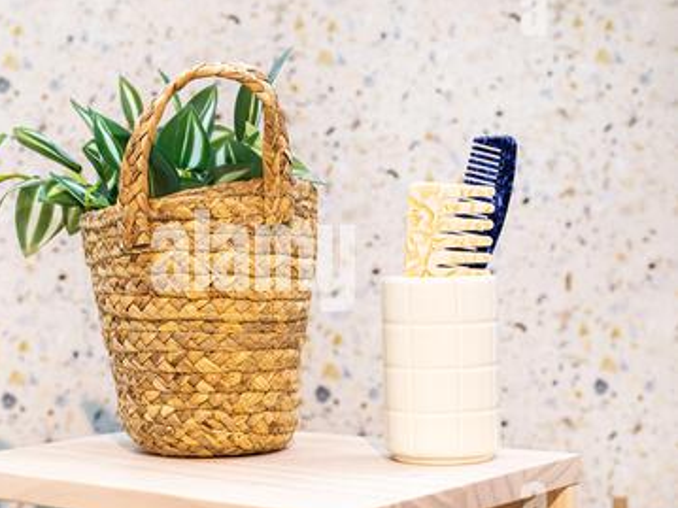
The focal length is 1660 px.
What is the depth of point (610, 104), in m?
1.360
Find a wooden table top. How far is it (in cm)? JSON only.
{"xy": [259, 484], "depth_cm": 99.1}
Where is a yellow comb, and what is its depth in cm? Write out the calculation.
Pixel: (448, 229)
Edge pixels: (431, 276), (463, 186)
Apparent span = sqrt((463 - 431)**2 + (276 - 186)**2) = 96 px
True span ~ 6.1 cm
Distance from the camera = focal length * true span / apparent span = 1660 * 6.1 / 96 = 105.5 cm
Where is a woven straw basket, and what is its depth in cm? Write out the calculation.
Pixel: (206, 325)
Edge pixels: (203, 454), (214, 65)
Apparent span = sqrt((214 - 203)**2 + (454 - 65)**2) = 389 px
True span ~ 25.1 cm
Distance from the camera = focal length * true span / apparent span = 1660 * 25.1 / 389 = 107.1 cm
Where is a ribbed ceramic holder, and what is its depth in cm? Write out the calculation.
Pixel: (440, 369)
Edge pixels: (439, 278), (444, 463)
Apparent span = sqrt((444 - 439)**2 + (463 - 278)**2) = 185 px
True span ~ 11.5 cm
Distance from the camera = focal length * true span / apparent span = 1660 * 11.5 / 185 = 103.2 cm
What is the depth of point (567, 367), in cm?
136.3
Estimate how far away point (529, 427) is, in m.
1.364
